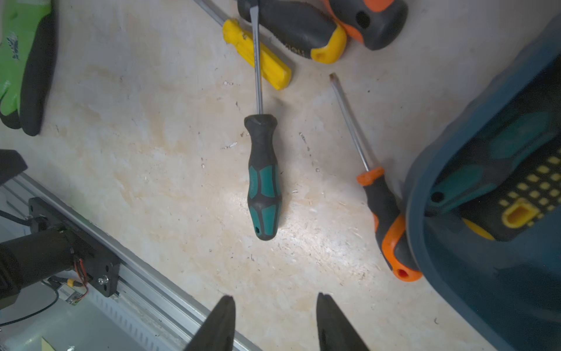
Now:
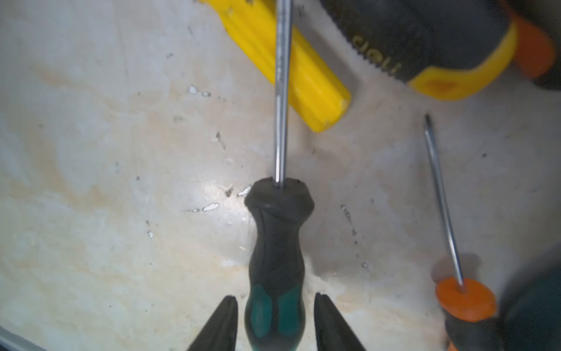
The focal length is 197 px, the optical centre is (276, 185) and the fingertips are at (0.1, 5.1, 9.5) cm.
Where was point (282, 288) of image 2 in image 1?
[262, 165]
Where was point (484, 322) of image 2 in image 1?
[376, 181]
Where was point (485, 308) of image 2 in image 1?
[375, 173]
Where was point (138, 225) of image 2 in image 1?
[197, 161]
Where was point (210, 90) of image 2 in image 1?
[233, 81]
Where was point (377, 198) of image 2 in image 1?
[318, 125]
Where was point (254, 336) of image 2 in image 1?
[249, 199]
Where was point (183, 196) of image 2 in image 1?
[220, 140]
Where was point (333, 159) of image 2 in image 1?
[292, 106]
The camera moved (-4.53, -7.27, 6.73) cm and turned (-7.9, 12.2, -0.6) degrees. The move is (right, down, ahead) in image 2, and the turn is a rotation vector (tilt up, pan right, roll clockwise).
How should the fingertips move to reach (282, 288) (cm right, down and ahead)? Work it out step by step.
Same point in image 1: (262, 165)
Lens distortion: small
With the camera's turn undone = (262, 165) rotated by (7.9, -12.2, 0.6) degrees = (218, 135)
Disparity in y = 135 - 288 = -153 px
Pixels from centre = 135 - 185 = -50 px
Depth = (focal length × move down - pixels from centre × move ahead) / disparity = (197 × (-7.27) - (-50) × 6.73) / (-153) = (-1432.19 - (-336.5)) / (-153) = -1095.69 / (-153) = 7.2 cm
Right of the camera ≈ 0.2 cm
Down from the camera ≈ 3.5 cm
Offset = (right, down, depth) - fingertips = (0.2, 3.5, 7.2) - (0.1, 5.1, 9.5) = (0.1, -1.6, -2.3) cm
If I closed now, would that point be between the fingertips? no
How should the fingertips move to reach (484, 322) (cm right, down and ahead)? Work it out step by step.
Same point in image 1: (376, 181)
Lens distortion: small
With the camera's turn undone = (376, 181) rotated by (7.9, -12.2, 0.6) degrees = (329, 156)
Disparity in y = 156 - 322 = -166 px
Pixels from centre = 156 - 185 = -29 px
Depth = (focal length × move down - pixels from centre × move ahead) / disparity = (197 × (-7.27) - (-29) × 6.73) / (-166) = (-1432.19 - (-195.17)) / (-166) = -1237.02 / (-166) = 7.5 cm
Right of the camera ≈ 7.9 cm
Down from the camera ≈ 4.8 cm
Offset = (right, down, depth) - fingertips = (7.9, 4.8, 7.5) - (0.1, 5.1, 9.5) = (7.8, -0.3, -2.0) cm
If I closed now, would that point be between the fingertips? no
